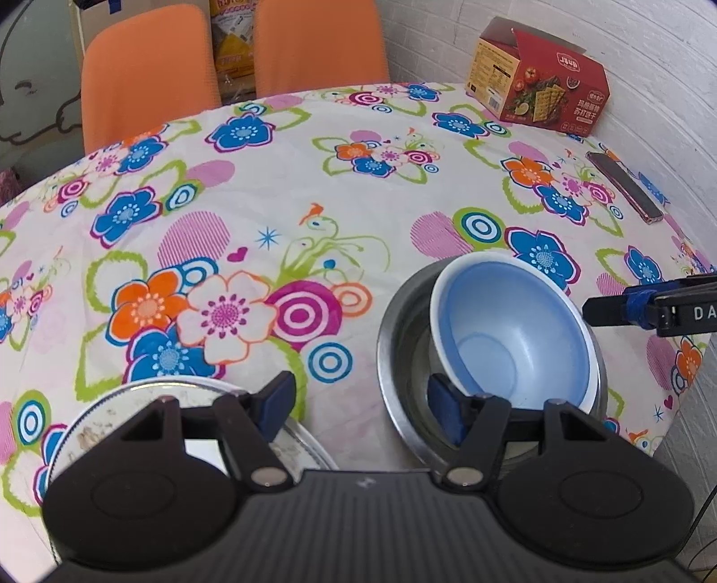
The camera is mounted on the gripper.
Relative to the camera, the point at column 328, row 76 sits at a depth of 0.76 metres.
Of the point at column 274, row 216 and the point at column 385, row 356, the camera is closer to the point at column 385, row 356.
From the lens, the point at column 386, row 101 is about 0.43 metres away.
When the point at column 372, row 340 and the point at column 528, row 44 are compared by distance to the camera, the closer is the point at column 372, row 340.
From where the picture was taken, the point at column 466, row 276 is about 0.18 metres away.
